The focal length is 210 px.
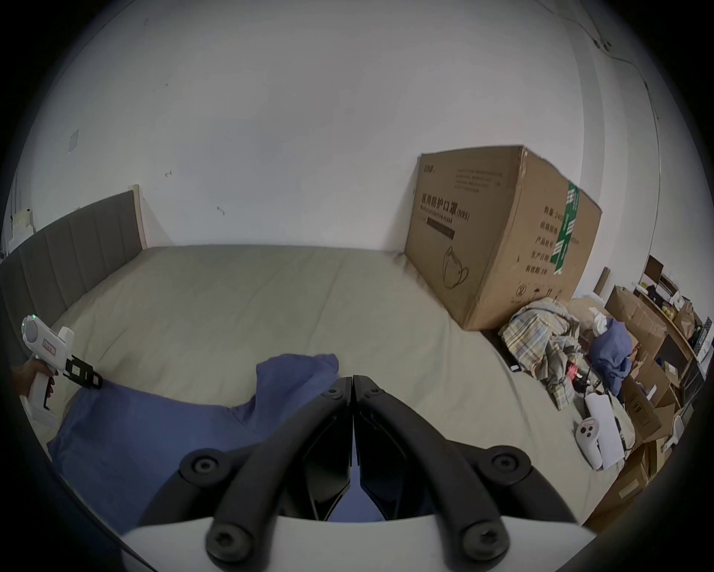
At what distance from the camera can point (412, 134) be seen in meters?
0.744

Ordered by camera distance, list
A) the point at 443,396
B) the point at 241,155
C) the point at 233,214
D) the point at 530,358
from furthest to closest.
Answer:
1. the point at 233,214
2. the point at 241,155
3. the point at 530,358
4. the point at 443,396

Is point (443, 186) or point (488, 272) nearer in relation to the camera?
point (488, 272)

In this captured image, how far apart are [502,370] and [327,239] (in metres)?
0.850

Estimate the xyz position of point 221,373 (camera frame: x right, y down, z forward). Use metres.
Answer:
(-0.248, 0.159, 0.315)

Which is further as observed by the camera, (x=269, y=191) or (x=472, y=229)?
(x=269, y=191)

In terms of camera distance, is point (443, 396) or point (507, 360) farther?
point (507, 360)

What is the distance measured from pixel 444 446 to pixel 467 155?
0.692 m

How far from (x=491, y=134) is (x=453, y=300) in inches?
34.66

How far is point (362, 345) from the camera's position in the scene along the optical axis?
438 millimetres

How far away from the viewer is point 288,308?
0.519m

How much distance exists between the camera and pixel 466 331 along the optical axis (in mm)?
520

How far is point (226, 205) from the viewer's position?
0.814 metres

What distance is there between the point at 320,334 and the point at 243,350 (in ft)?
0.553

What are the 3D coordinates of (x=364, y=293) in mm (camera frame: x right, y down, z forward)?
(24, 20, 635)

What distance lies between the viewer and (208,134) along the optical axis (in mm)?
631

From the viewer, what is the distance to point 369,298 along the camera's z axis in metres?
0.611

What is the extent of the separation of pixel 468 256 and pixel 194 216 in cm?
117.5

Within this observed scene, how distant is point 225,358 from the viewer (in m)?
0.347

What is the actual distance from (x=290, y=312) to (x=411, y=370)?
0.315 meters

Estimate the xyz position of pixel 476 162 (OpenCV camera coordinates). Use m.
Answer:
(0.330, -0.342, 0.459)

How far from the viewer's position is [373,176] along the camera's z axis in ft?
2.739

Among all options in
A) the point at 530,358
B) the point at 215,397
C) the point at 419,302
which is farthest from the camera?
the point at 419,302
